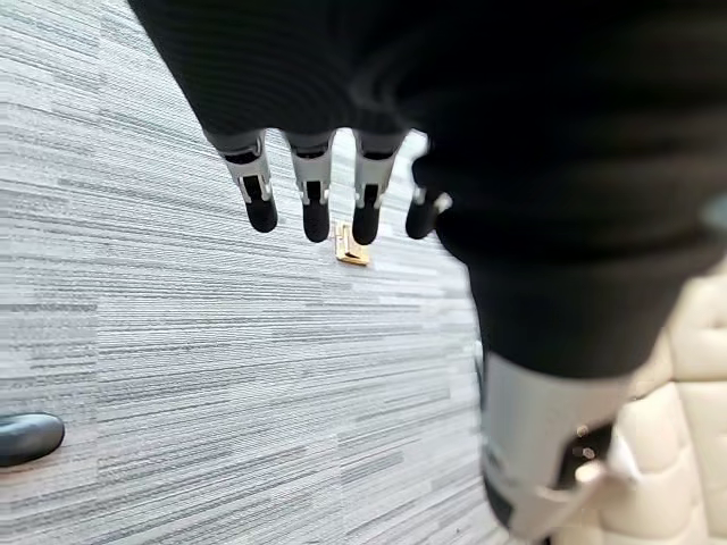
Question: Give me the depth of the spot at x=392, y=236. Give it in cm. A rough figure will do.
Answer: Maybe 101 cm.

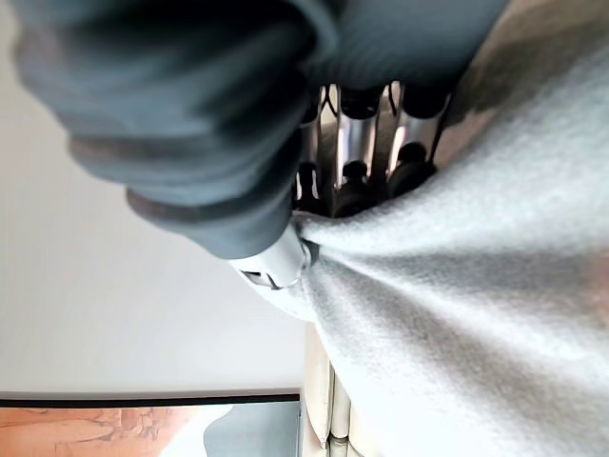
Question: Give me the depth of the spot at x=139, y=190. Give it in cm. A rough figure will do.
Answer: Maybe 7 cm.

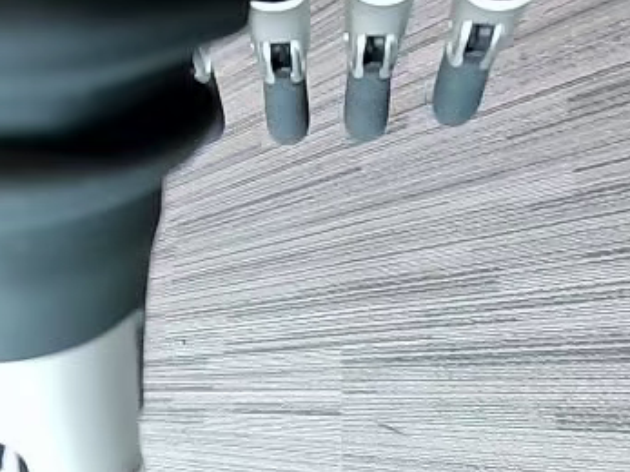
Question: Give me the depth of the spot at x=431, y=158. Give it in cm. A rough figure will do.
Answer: Maybe 83 cm.

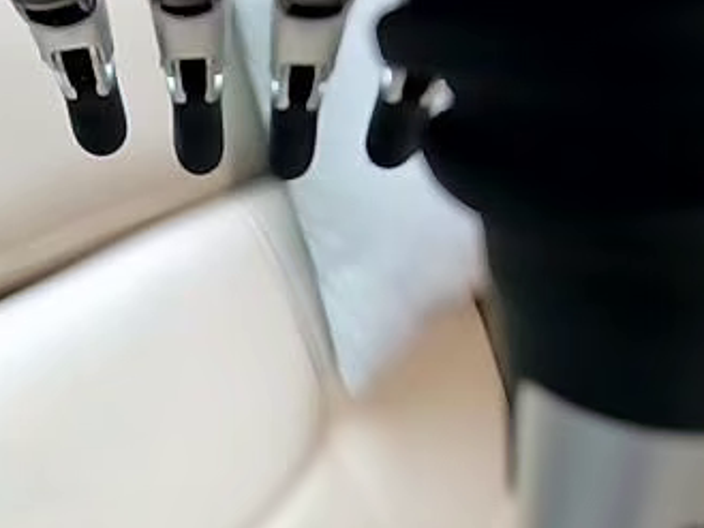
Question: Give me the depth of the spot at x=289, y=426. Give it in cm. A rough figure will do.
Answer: Maybe 43 cm.

